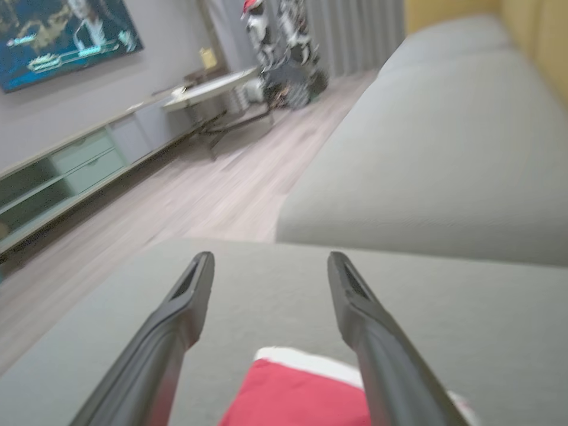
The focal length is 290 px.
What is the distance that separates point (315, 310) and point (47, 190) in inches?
86.61

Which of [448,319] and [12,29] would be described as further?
[12,29]

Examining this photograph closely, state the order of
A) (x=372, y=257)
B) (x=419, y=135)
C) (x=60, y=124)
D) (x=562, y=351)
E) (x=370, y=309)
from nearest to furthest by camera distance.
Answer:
(x=370, y=309) < (x=562, y=351) < (x=372, y=257) < (x=419, y=135) < (x=60, y=124)

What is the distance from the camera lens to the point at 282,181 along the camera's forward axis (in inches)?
61.70

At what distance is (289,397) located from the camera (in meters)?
0.228

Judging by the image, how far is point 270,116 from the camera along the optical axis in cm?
281.8

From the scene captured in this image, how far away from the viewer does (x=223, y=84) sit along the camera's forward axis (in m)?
2.067

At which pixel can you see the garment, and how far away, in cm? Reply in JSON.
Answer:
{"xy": [296, 390], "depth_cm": 23.1}

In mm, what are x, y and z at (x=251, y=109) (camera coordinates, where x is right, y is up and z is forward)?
(-363, 1148, 3342)

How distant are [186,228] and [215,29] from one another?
2.617m

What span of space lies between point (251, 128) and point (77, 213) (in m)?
1.573

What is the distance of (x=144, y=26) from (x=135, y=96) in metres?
0.647

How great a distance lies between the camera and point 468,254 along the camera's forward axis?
459mm

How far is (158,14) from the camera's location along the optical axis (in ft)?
8.957

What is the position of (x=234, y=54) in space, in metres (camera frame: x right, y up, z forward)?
(-0.620, 1.955, 3.711)

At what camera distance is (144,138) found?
2283mm

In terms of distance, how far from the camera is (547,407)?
199 mm

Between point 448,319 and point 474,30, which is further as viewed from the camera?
point 474,30
